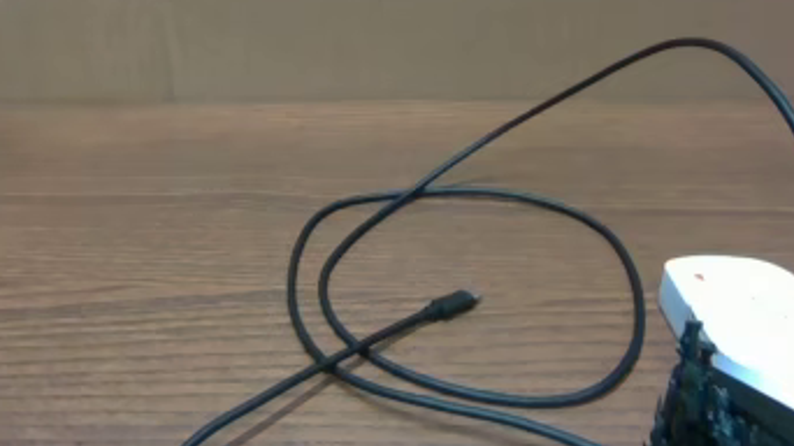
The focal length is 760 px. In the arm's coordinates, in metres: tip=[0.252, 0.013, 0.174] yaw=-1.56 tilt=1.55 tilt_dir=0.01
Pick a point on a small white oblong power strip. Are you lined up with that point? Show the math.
Small white oblong power strip: pixel (758, 314)
Where the gripper would land if lowered straight down: below the picture
Gap right in the picture ≈ 0.176 m
Gap up in the picture ≈ 0.165 m
Picture right, in the arm's axes = (cos(yaw), sin(yaw)) = (cos(-1.56), sin(-1.56)) = (0.011, -1.000)
Picture up, in the arm's axes = (-sin(yaw), cos(yaw)) = (1.000, 0.011)
Move = gap right × picture right + gap up × picture up = 0.176 × (0.011, -1.000) + 0.165 × (1.000, 0.011) = (0.167, -0.174) m
Target = tip + move = (0.252, 0.013) + (0.167, -0.174) = (0.419, -0.161) m
Distance to move = √(0.167² + (-0.174)²) = 0.241 m
Lined up (within 0.02 m)? 0.241 ≥ 0.02, so no
